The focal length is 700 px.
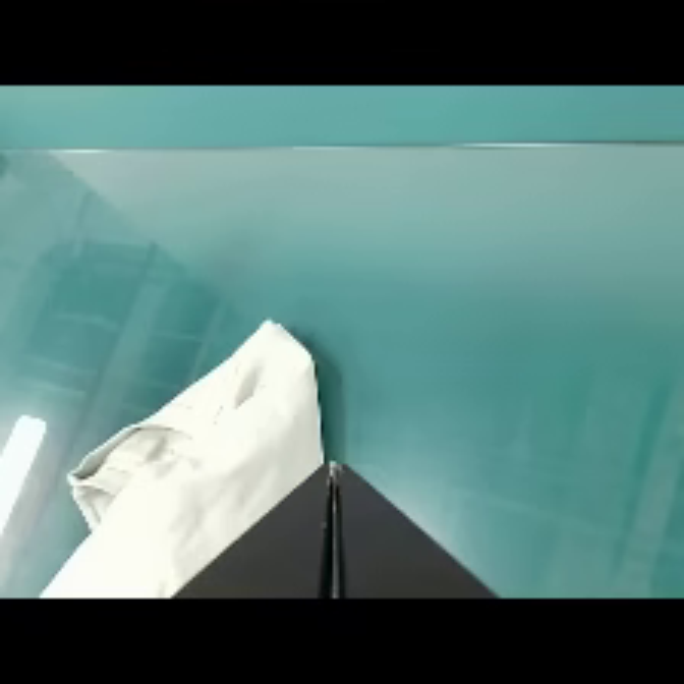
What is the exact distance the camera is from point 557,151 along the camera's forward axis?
1.848ft

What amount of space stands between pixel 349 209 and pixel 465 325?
165 mm

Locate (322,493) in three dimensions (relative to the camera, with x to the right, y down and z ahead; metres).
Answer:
(0.005, 0.024, 0.147)

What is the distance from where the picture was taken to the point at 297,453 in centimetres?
53.7

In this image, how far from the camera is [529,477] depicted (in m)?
0.480

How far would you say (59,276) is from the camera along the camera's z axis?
765 millimetres

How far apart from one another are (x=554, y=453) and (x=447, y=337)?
0.121 m

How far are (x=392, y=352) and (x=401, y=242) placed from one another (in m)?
0.102

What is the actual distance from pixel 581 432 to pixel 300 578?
1.351 ft

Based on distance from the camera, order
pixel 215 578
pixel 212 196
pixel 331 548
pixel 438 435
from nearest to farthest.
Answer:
pixel 215 578
pixel 331 548
pixel 438 435
pixel 212 196

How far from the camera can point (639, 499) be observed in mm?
448

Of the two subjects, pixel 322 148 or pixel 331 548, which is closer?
pixel 331 548

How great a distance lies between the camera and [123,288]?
2.350 ft

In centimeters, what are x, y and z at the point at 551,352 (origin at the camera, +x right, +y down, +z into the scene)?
(18.4, -2.0, 50.6)

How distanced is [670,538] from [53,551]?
48.2 cm

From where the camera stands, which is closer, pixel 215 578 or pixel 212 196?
pixel 215 578

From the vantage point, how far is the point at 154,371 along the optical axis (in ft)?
2.130

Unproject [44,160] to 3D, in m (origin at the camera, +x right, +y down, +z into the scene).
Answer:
(-0.307, -0.267, 0.854)

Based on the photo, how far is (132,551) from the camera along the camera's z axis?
1.742 ft

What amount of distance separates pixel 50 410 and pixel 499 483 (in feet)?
1.438

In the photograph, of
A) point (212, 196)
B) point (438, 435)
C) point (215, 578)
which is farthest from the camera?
point (212, 196)

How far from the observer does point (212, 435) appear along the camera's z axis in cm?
55.1

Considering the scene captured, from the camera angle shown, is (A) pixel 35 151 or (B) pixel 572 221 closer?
(B) pixel 572 221
